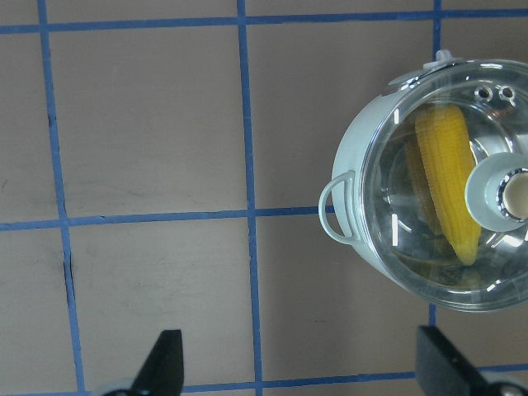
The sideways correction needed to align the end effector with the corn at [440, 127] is 16.9cm right.
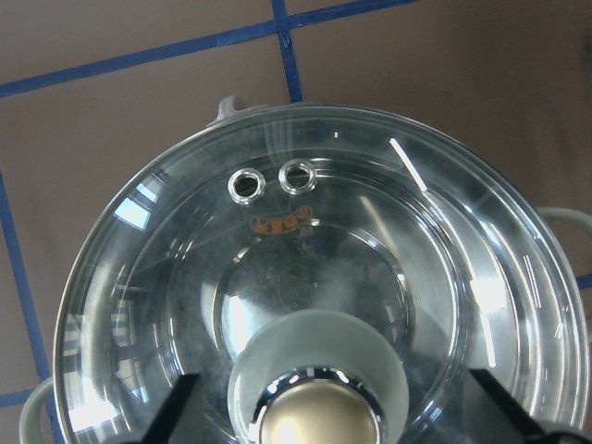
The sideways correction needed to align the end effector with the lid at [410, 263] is 5.7cm right.
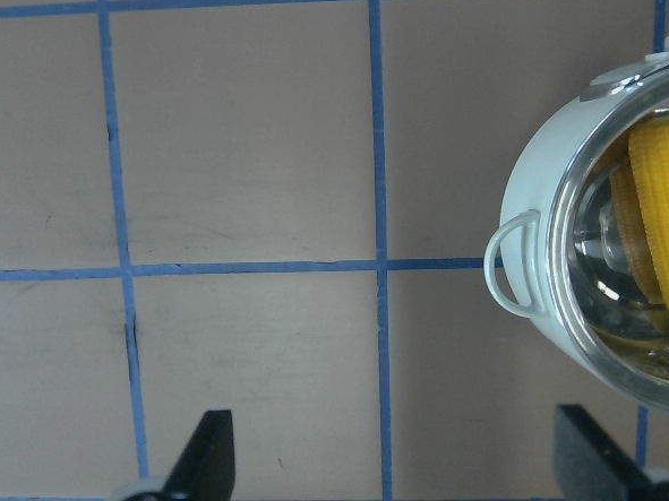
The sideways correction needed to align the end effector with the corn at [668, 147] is 21.2cm right.
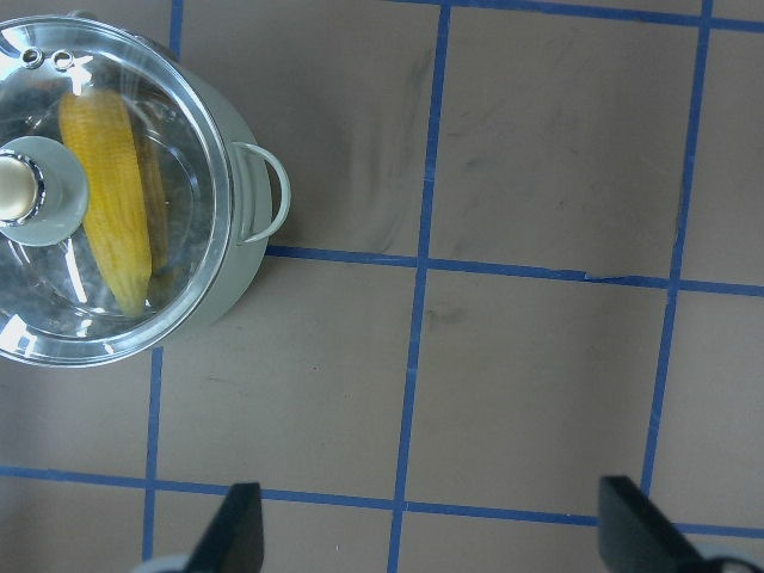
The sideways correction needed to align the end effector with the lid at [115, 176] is 21.4cm left.
